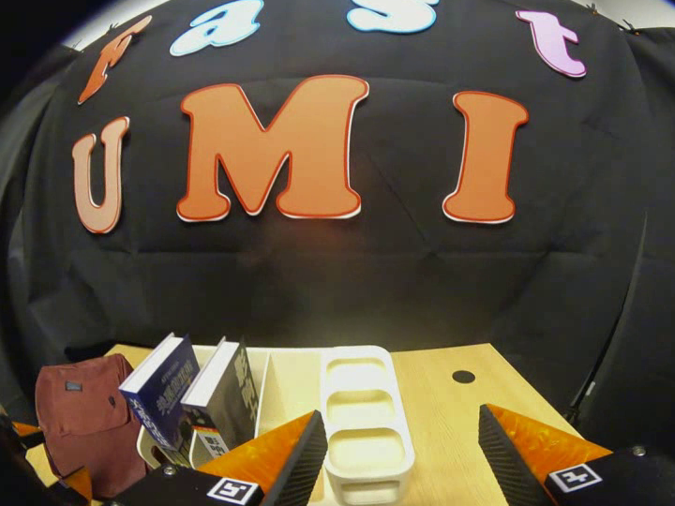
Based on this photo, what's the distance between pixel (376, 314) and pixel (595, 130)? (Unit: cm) 73.4 cm
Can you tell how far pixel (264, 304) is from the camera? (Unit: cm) Maybe 61.5 cm.
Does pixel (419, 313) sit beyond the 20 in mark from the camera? Yes.
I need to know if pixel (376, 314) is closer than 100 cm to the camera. Yes.
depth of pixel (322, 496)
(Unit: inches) Maybe 11.5 in.
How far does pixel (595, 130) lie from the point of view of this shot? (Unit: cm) The camera is 45.7 cm from pixel (595, 130).
